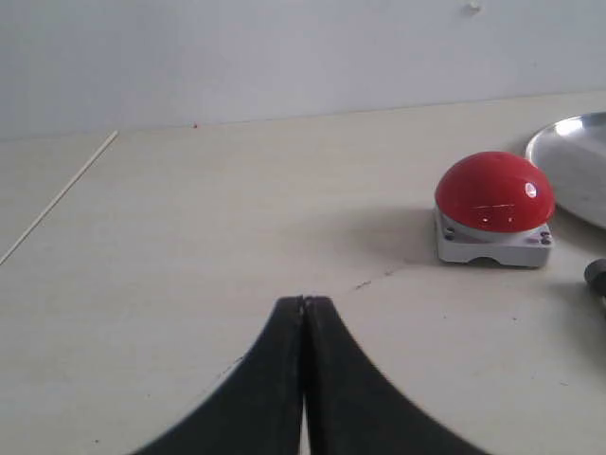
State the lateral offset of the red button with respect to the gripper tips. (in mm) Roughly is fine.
right 147 mm
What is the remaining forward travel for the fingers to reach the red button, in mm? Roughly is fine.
~240 mm
